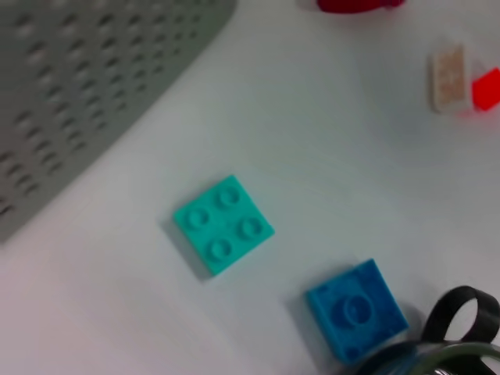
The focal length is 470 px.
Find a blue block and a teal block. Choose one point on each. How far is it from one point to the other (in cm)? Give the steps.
Blue block: at (358, 316), depth: about 19.8 cm
Teal block: at (223, 224), depth: about 19.7 cm
Difference across the image: about 6.8 cm
Depth difference = 19.8 - 19.7 = 0.1 cm
Total distance = sqrt(difference across the image^2 + depth difference^2) = sqrt(6.8^2 + 0.1^2) = 6.8 cm
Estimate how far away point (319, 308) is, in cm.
19.5
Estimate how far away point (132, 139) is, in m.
0.209
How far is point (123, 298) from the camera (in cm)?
19.2
